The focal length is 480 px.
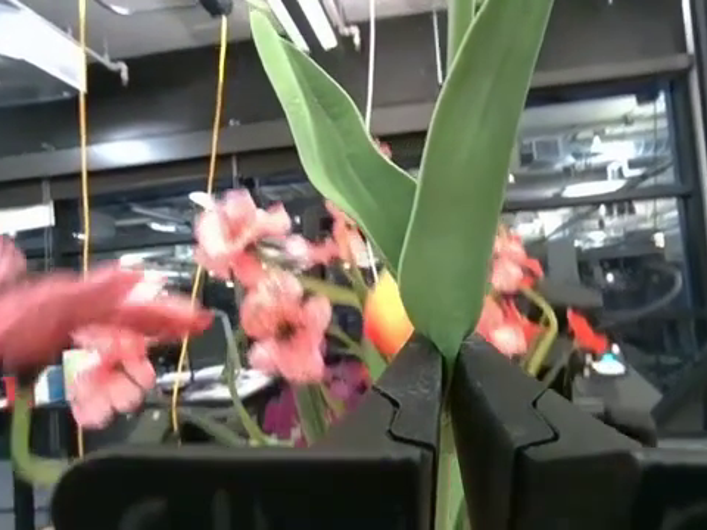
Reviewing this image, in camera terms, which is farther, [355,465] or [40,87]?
[40,87]

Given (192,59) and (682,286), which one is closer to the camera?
(682,286)

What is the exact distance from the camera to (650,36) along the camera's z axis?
10.240 ft

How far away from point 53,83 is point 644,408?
377.0 centimetres

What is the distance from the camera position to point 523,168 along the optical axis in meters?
3.41

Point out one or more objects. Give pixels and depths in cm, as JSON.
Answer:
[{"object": "broad leaves", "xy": [435, 301], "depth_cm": 10.3}]

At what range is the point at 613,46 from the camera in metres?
3.16

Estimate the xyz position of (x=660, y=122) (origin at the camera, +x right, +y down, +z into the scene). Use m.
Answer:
(2.180, -1.010, 3.233)

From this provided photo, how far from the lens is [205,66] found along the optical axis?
346.1cm

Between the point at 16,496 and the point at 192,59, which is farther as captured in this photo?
the point at 192,59

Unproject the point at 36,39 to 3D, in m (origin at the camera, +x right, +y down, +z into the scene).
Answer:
(-1.928, -1.377, 3.020)

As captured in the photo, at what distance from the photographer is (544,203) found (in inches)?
132.21

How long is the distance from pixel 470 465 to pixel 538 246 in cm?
352.0

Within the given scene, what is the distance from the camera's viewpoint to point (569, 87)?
10.639 ft

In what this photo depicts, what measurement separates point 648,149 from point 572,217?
716 millimetres

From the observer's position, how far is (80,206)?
3542 millimetres

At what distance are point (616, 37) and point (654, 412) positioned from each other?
3.43 metres

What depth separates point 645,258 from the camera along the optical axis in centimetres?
321.7
